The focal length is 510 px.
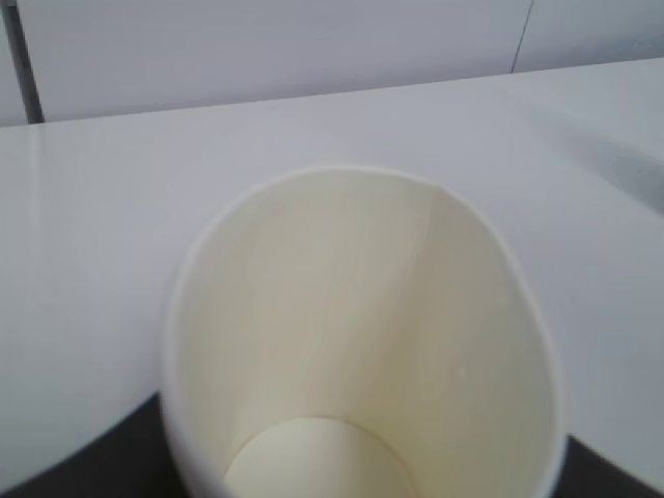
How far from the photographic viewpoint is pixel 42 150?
0.273 meters

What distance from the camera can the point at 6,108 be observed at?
292 millimetres

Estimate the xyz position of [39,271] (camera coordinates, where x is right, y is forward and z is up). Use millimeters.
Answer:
(-113, 199, -15)

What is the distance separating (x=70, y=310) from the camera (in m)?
0.185

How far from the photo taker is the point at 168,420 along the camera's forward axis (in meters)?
0.083

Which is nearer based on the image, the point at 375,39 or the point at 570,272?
the point at 570,272

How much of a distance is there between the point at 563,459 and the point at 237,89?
32.8 centimetres

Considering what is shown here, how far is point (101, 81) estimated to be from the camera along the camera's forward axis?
310 millimetres

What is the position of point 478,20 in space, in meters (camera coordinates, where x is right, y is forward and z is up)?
(0.124, 0.436, 0.179)

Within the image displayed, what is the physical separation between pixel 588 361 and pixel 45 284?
0.206 m

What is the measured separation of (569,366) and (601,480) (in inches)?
5.17

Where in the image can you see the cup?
[363, 331]

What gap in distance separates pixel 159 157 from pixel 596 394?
0.770 feet

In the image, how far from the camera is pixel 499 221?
26.6 centimetres

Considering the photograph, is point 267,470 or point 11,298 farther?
point 11,298

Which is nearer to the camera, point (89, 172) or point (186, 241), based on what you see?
point (186, 241)

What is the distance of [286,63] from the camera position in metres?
0.367

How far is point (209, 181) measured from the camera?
0.268 metres
